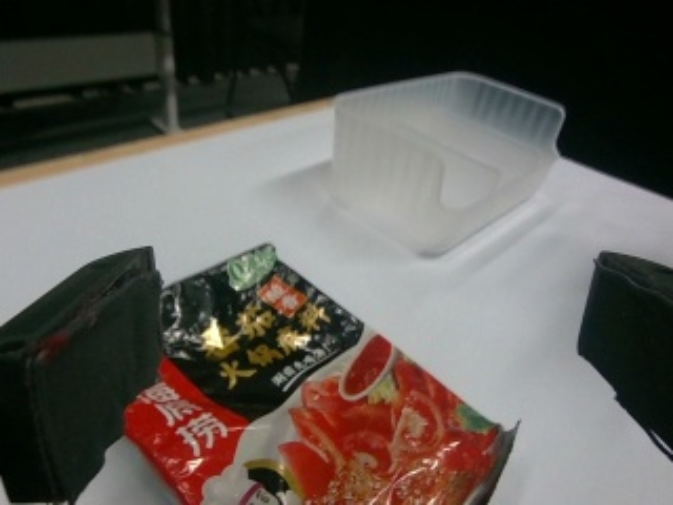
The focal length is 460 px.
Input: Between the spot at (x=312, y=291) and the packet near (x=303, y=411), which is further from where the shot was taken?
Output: The spot at (x=312, y=291).
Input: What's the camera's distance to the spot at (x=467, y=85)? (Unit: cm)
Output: Approximately 51.6 cm.
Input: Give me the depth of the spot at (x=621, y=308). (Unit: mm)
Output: Approximately 81 mm.
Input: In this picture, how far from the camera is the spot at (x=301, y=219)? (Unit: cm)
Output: Approximately 40.1 cm.
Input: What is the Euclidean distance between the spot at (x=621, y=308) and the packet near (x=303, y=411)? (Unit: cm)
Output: Approximately 16.8 cm.
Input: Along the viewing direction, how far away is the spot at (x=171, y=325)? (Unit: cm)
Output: Approximately 25.6 cm.
